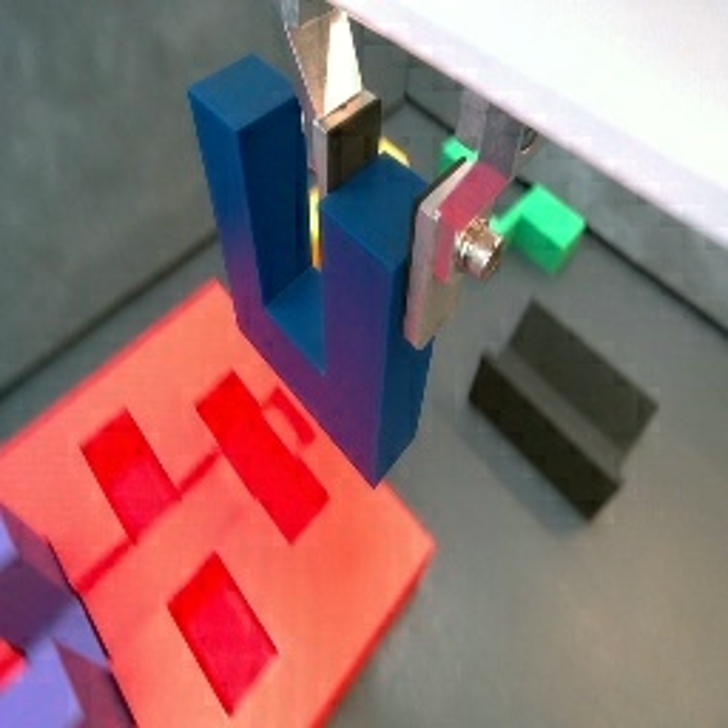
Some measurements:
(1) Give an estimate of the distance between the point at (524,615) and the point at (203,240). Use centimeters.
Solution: 38.3 cm.
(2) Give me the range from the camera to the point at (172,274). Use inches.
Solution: 17.2 in.
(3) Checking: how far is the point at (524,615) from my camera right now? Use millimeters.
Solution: 309 mm.
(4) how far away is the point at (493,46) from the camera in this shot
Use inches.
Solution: 2.8 in.
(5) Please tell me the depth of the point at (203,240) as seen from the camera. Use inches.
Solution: 17.8 in.
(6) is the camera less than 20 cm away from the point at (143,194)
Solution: No.
